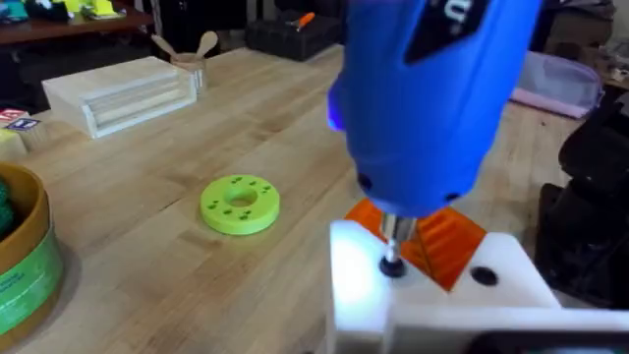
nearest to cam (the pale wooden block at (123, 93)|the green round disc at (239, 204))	The green round disc.
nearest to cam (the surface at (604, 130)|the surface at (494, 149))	The surface at (604, 130).
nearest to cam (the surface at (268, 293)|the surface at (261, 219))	The surface at (268, 293).
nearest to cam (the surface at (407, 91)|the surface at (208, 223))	The surface at (407, 91).
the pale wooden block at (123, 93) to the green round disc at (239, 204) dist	28.7 centimetres.
